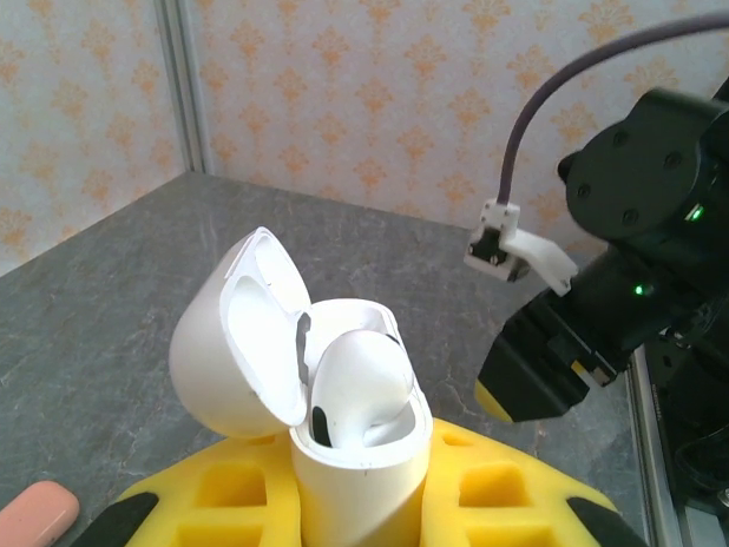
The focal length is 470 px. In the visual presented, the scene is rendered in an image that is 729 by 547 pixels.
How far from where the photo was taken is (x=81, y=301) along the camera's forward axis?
0.52m

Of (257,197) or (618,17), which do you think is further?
(257,197)

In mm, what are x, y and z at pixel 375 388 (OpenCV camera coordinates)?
(2, 17, 68)

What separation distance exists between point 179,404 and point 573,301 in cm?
33.3

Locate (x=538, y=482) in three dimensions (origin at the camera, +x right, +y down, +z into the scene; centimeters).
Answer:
(2.5, 3.0, 6.6)

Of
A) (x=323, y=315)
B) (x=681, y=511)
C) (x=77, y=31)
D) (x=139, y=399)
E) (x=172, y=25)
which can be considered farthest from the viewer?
(x=172, y=25)

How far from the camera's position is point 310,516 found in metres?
0.07

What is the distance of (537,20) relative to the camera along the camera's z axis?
0.57 meters

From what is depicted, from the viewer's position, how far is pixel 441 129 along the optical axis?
68.6 cm

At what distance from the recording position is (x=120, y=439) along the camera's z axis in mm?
378

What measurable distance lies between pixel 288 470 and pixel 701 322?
37.5cm

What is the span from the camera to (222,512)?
2.37 inches

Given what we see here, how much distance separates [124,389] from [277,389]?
1.379 feet

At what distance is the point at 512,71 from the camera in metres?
0.61

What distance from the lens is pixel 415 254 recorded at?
24.82 inches

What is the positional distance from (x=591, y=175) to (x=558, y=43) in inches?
17.90

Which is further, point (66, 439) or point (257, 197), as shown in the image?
point (257, 197)

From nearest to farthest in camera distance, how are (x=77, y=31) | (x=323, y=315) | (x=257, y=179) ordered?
(x=323, y=315) < (x=77, y=31) < (x=257, y=179)

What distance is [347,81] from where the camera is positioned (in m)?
0.70

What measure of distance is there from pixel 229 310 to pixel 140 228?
667 millimetres

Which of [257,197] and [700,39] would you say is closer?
[700,39]

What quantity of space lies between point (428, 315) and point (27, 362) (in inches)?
16.15

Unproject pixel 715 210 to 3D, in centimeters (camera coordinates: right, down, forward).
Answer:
(14.7, -2.7, 19.6)
